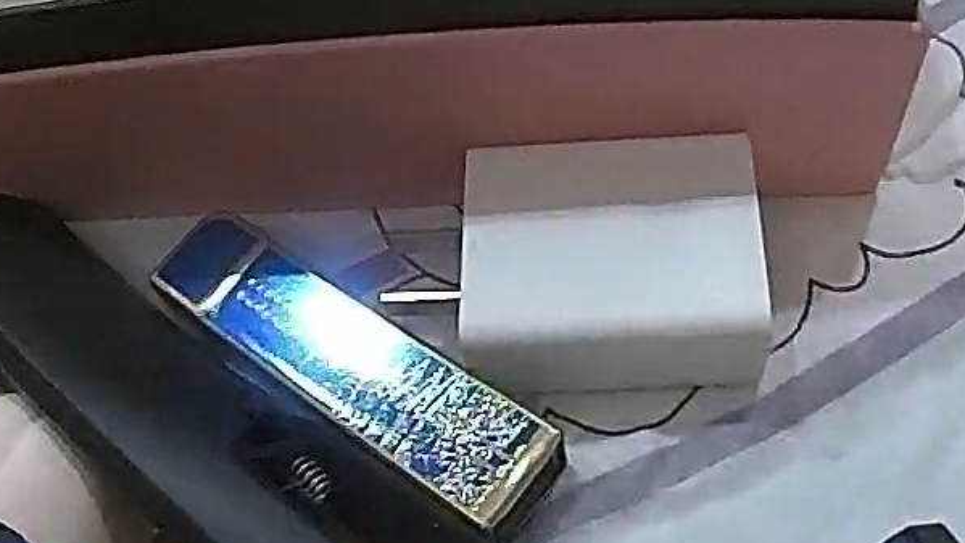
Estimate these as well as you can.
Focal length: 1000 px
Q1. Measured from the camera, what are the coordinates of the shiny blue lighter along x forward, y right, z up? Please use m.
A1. (0.160, -0.012, -0.020)

